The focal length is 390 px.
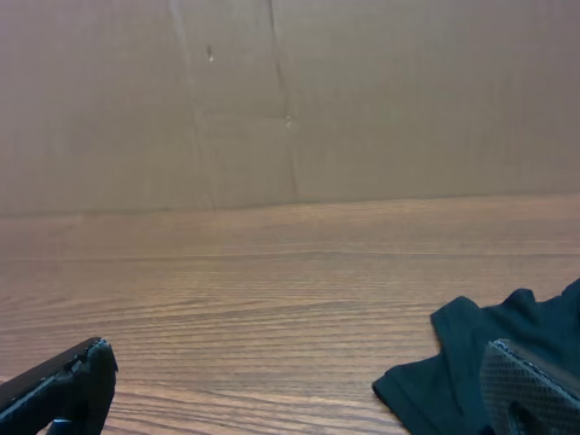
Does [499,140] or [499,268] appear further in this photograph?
[499,140]

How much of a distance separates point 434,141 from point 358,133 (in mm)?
112

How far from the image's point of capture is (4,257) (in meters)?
0.623

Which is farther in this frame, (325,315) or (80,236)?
(80,236)

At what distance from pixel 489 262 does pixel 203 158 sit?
1.501ft

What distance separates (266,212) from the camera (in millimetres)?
645

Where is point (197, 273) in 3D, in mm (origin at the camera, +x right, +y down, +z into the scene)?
(-117, 71, 500)

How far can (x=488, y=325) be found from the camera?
32.6 cm

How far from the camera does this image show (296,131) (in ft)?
1.993

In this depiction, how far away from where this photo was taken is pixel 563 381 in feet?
0.224

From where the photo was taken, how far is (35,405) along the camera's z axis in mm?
69

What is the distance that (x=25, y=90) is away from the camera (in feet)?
2.206

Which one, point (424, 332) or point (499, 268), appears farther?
point (499, 268)

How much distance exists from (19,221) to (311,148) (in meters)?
0.587

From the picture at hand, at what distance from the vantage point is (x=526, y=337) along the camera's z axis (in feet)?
1.020

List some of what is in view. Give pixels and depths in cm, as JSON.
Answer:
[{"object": "cardboard wall", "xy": [399, 98], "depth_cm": 55.7}]

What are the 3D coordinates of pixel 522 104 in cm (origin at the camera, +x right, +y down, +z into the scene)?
(32.0, -15.5, 52.7)

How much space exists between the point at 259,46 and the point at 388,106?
206 mm
